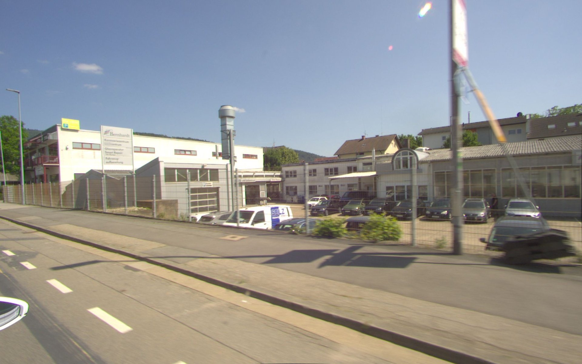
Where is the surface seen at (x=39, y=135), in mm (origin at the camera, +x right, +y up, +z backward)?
(-34486, 6798, -40742)

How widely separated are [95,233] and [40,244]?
1.28m

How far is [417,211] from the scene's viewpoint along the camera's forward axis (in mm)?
5685

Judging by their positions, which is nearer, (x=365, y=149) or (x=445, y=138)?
(x=445, y=138)

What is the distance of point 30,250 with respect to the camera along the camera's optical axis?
7.32m

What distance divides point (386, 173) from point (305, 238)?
975 inches

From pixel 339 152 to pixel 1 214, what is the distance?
214 ft

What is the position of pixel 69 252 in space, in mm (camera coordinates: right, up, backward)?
(-5253, -1482, -7045)

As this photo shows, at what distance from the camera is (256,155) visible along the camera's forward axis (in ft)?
217

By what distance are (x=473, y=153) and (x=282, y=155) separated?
180 ft

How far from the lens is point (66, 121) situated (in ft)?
127

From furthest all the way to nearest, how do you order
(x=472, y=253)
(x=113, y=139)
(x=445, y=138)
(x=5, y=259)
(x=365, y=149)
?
(x=365, y=149)
(x=445, y=138)
(x=113, y=139)
(x=472, y=253)
(x=5, y=259)

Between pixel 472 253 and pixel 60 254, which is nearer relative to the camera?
pixel 60 254

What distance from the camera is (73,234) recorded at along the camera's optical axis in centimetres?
907

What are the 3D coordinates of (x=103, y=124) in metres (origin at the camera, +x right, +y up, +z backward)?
(-10.23, 3.28, -16.17)

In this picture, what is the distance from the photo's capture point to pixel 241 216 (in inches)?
342

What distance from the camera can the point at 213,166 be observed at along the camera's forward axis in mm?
24822

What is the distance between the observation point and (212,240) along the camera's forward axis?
7.18 meters

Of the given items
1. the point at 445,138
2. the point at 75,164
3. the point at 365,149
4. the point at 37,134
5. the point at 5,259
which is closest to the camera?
the point at 5,259

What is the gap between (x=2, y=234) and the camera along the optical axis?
9984 mm

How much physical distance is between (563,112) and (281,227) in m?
83.0

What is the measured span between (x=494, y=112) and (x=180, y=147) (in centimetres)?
5211

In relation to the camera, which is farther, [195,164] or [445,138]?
[445,138]
